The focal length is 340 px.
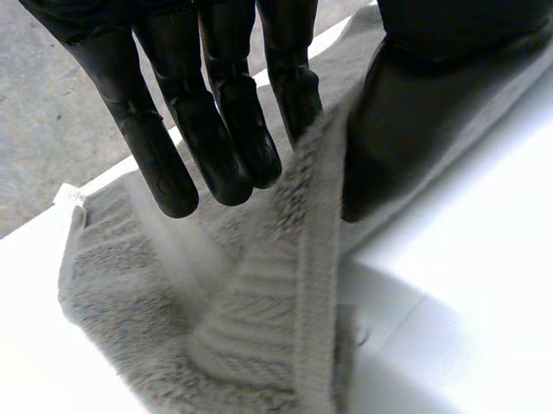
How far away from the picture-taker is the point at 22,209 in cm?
49.6

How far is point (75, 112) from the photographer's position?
0.51 metres

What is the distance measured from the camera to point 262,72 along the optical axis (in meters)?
0.65

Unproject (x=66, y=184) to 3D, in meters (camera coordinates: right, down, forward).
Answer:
(-0.326, -0.040, 0.519)

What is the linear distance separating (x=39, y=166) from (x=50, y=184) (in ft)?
0.10

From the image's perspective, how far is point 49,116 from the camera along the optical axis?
48.9cm

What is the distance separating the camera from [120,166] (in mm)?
534

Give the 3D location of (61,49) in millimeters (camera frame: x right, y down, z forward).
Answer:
(-308, -230, 480)

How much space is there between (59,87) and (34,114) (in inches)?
2.05

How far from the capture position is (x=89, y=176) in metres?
0.54

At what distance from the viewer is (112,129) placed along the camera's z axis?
1.773 ft

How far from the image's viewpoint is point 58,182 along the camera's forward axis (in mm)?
513

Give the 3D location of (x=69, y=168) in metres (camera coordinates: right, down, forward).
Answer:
(-0.320, -0.064, 0.518)

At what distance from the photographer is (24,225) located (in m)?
0.49
